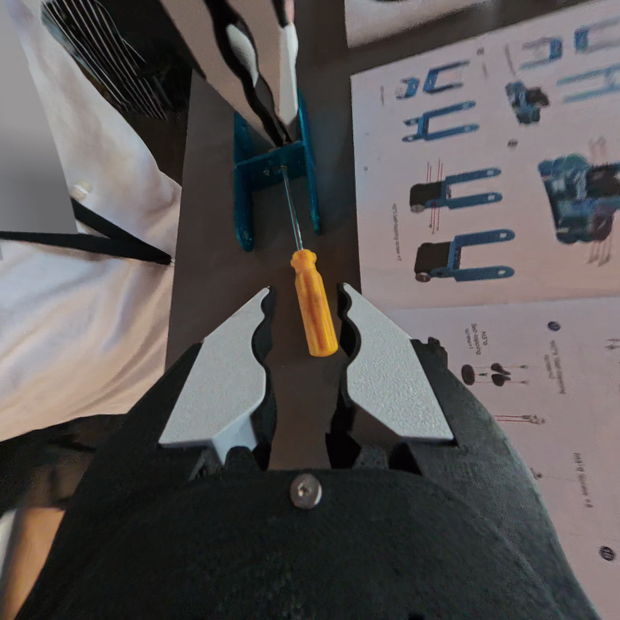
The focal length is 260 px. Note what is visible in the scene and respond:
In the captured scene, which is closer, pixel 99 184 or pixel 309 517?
pixel 309 517

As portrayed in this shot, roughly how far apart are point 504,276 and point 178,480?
6.60 inches

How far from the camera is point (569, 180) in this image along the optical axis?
0.140 meters

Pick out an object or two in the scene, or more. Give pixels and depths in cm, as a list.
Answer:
- instruction sheet [486, 201]: 15.0 cm

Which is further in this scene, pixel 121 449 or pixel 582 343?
pixel 582 343

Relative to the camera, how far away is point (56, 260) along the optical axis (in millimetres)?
199

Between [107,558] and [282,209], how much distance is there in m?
0.199

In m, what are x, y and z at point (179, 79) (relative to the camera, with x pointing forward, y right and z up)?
(1.550, -0.780, 1.373)

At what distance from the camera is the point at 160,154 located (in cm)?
182.6

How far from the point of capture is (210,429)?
65 mm

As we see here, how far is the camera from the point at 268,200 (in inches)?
8.18

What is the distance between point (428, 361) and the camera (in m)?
0.085

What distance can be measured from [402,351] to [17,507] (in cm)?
218.5

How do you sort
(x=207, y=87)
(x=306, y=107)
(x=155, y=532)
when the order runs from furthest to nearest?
(x=207, y=87) → (x=306, y=107) → (x=155, y=532)

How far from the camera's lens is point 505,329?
0.139 m

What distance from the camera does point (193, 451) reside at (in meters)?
0.061

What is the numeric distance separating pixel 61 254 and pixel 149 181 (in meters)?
0.133

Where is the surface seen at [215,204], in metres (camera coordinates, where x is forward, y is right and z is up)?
(0.222, -0.081, 0.090)
